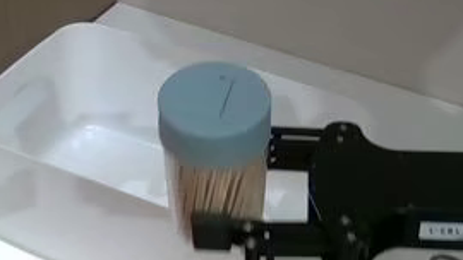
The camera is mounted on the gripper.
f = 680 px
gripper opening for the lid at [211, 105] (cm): 5
